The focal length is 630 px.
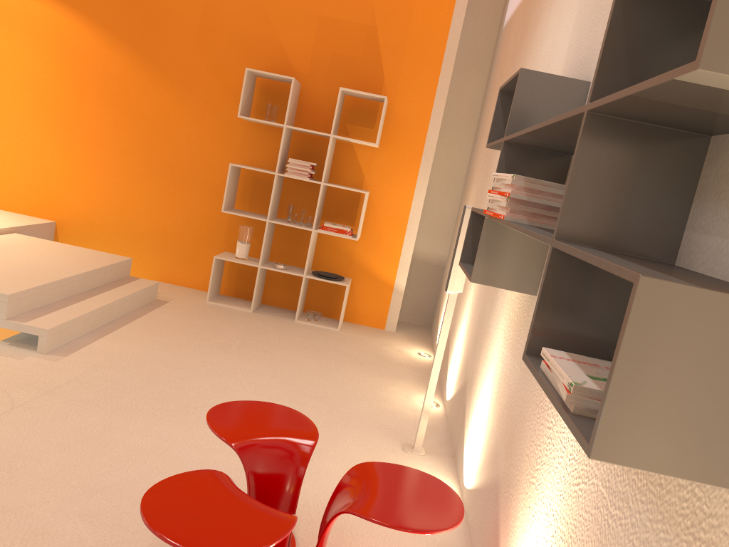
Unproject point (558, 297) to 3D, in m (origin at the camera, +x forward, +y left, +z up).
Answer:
(1.32, -0.41, -0.05)

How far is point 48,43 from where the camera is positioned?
5.61m

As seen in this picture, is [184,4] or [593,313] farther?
[184,4]

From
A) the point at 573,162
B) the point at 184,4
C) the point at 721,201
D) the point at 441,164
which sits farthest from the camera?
the point at 441,164

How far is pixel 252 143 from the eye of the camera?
5.64 meters

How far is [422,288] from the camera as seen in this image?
246 inches

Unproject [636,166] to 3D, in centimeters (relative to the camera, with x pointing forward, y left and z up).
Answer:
(127, -55, 22)

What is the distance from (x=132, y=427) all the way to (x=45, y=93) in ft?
13.2

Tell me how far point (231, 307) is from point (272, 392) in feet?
6.15

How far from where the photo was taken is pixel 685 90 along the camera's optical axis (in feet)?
2.98

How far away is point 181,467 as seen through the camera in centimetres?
269

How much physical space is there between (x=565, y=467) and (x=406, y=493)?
50 centimetres

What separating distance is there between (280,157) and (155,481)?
3253 millimetres

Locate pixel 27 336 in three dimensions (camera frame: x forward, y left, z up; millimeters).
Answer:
(3821, 2040, -381)

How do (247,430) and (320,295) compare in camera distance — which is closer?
(247,430)

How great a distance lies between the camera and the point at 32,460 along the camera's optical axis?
2.51m

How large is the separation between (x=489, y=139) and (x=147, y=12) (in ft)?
13.4

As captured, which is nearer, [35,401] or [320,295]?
[35,401]

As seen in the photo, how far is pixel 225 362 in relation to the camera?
4077mm

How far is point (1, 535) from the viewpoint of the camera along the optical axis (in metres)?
2.05

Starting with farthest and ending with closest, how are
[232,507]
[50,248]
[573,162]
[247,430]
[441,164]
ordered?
[441,164] → [50,248] → [247,430] → [232,507] → [573,162]

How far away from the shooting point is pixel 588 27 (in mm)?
2438

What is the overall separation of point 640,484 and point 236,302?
15.5 feet
